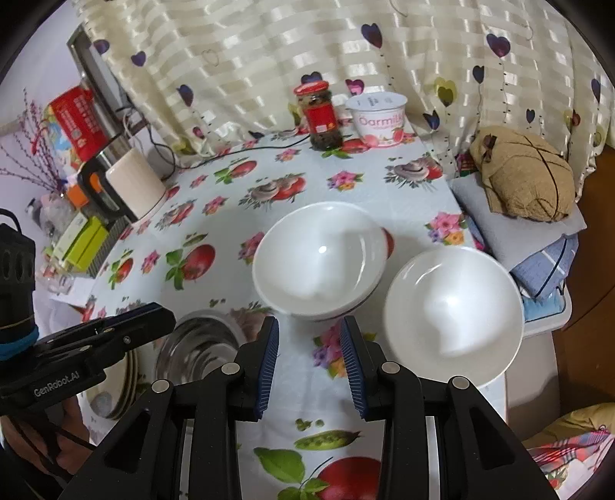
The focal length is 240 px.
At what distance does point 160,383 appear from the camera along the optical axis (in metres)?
0.062

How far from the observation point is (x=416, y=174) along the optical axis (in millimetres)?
315

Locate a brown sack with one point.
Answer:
(526, 177)

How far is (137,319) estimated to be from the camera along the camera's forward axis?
116 mm

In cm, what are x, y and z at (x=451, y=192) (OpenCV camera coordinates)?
(19.4, -9.3, 26.6)

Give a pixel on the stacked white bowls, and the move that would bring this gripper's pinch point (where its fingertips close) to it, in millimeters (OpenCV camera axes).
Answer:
(318, 258), offset (10, -40, 96)

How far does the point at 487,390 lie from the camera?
5.30 inches

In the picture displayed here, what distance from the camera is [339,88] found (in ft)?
1.372

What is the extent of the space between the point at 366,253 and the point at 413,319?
6.9 cm

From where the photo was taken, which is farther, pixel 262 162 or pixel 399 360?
pixel 262 162

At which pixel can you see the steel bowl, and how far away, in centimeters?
(200, 342), 23.8 centimeters

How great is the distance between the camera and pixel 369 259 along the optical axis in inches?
7.51

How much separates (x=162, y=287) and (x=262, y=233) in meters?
0.190

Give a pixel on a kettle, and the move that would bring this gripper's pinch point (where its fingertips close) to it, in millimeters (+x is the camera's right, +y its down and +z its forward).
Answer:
(122, 184), offset (-446, -222, 292)

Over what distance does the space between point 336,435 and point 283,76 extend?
0.617m

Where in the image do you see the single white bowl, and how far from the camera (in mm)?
(453, 312), 176 mm

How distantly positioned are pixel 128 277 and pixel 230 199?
27.5 centimetres

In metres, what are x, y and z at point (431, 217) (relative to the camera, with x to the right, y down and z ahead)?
(0.154, -0.055, 0.260)

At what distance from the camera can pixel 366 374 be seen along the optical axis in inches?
2.88

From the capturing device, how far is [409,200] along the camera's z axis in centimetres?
28.8

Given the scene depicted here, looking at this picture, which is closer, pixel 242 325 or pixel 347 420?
pixel 347 420

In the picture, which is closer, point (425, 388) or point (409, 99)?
point (425, 388)
